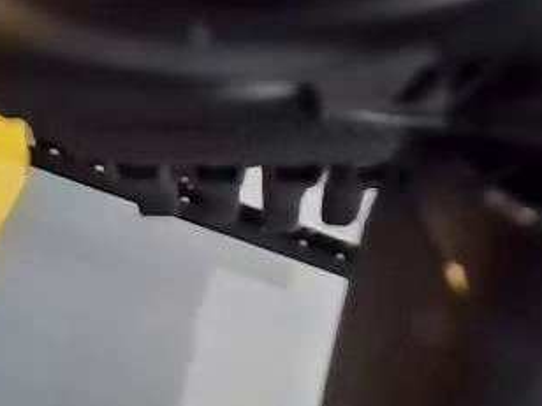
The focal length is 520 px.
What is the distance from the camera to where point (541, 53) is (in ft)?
0.177

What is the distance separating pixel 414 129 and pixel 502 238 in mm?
16

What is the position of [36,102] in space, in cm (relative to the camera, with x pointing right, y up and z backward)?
(-2.4, 1.0, -5.5)

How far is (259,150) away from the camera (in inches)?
2.42

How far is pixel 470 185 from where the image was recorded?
0.051 metres

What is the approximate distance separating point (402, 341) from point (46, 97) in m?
0.043

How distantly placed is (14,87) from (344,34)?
1.25 inches

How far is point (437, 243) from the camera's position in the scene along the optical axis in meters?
0.051

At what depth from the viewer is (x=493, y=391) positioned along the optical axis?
1.81 inches

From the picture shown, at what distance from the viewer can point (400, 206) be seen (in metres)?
0.057

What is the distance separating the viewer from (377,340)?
5.5 cm

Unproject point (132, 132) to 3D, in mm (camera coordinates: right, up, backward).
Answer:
(-15, 7, -59)

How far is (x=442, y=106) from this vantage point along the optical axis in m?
0.057

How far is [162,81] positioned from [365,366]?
36 mm

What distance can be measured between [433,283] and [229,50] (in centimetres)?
2.9

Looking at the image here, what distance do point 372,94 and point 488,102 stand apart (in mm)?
12

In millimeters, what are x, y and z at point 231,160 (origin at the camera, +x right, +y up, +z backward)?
(-5, 5, -65)

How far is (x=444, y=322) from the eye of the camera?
0.159 ft
